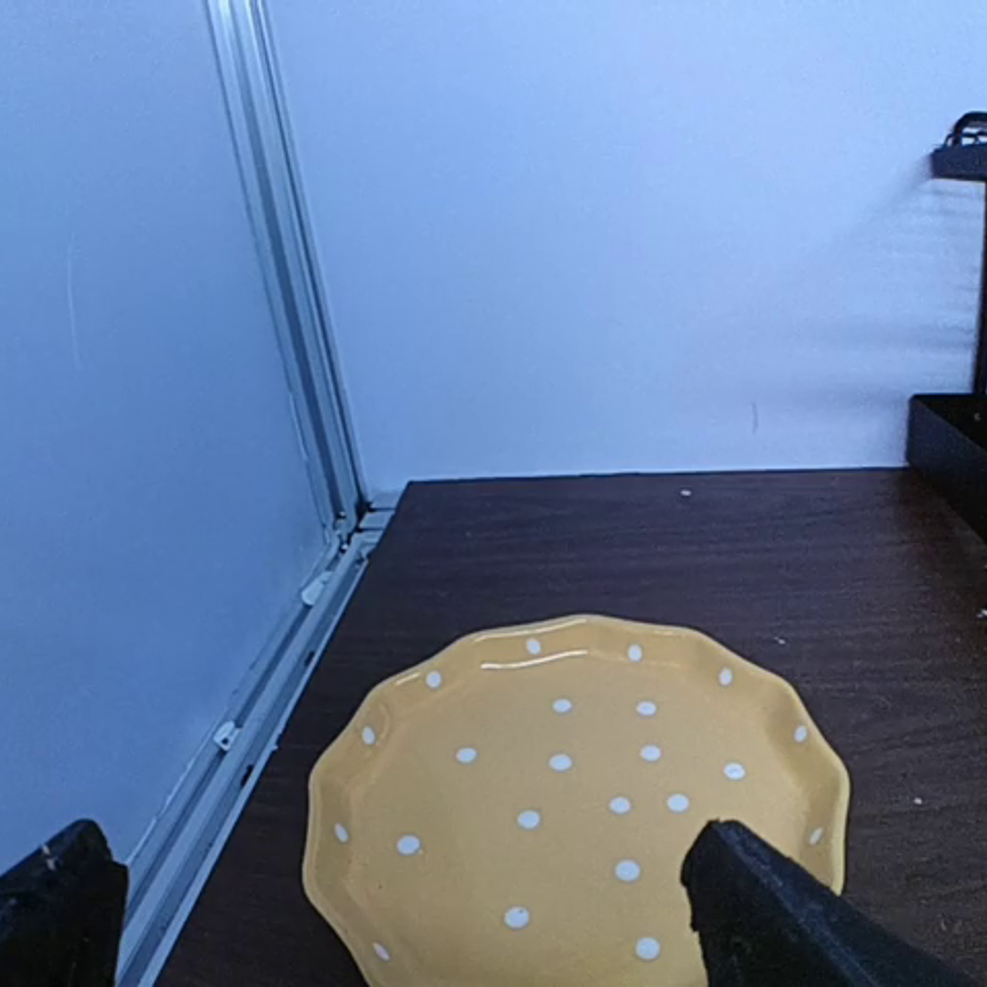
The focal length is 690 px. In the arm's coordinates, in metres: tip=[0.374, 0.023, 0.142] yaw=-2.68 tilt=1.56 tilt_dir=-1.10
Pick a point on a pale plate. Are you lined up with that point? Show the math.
Pale plate: pixel (515, 796)
Where the gripper would land if lowered vertically: below the picture
Error right in the picture ≈ 0.020 m
Error up in the picture ≈ 0.113 m
Picture right, in the arm's axes = (cos(yaw), sin(yaw)) = (cos(-2.68), sin(-2.68)) = (-0.895, -0.445)
Picture up, in the arm's axes = (-sin(yaw), cos(yaw)) = (0.445, -0.895)
Move = error right × picture right + error up × picture up = 0.020 × (-0.895, -0.445) + 0.113 × (0.445, -0.895) = (0.032, -0.110) m
Goal = tip + move = (0.374, 0.023) + (0.032, -0.110) = (0.406, -0.087) m
Distance to move = √(0.032² + (-0.110)²) = 0.115 m
Lined up (within 0.02 m)? 0.115 ≥ 0.02, so no
